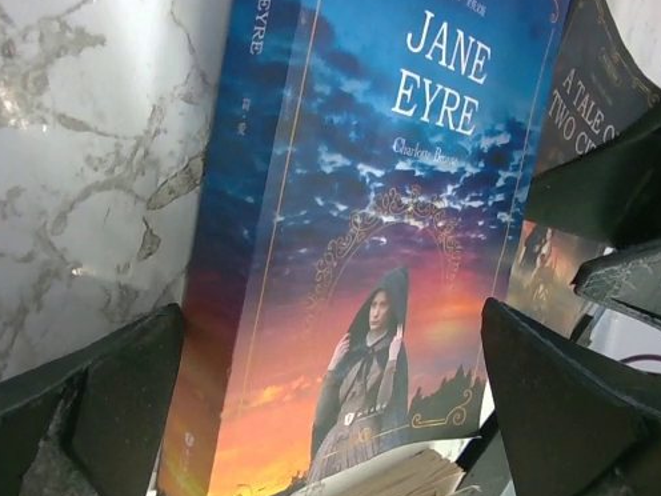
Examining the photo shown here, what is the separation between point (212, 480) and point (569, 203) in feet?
0.709

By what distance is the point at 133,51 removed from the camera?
0.399 feet

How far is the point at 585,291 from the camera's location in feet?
0.633

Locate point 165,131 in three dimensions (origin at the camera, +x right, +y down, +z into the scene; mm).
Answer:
(-42, -30, 134)

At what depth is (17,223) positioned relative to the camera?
0.113m

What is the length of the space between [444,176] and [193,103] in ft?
0.314

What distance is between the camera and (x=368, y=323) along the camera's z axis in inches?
7.31

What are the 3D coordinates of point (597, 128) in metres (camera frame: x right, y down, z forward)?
(0.167, -0.075, 0.323)

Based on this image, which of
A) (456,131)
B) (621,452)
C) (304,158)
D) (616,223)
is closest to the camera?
(621,452)

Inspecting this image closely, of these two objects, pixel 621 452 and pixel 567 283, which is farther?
pixel 567 283

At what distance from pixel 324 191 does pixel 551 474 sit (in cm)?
8.9

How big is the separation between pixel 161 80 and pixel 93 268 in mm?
50

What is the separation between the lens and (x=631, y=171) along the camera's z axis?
26.1cm

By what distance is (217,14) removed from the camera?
0.135 metres

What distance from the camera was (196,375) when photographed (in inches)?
5.90

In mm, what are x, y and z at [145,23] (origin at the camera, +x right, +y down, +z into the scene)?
(-43, -53, 122)

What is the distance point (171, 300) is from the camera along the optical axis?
15.1 centimetres

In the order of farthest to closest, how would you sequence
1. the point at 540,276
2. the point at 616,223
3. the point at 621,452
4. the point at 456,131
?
the point at 540,276 → the point at 616,223 → the point at 456,131 → the point at 621,452

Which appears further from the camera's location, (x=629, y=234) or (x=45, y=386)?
(x=629, y=234)

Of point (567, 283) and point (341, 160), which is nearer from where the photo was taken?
point (341, 160)

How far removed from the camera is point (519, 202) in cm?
22.9

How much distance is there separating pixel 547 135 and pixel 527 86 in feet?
0.260
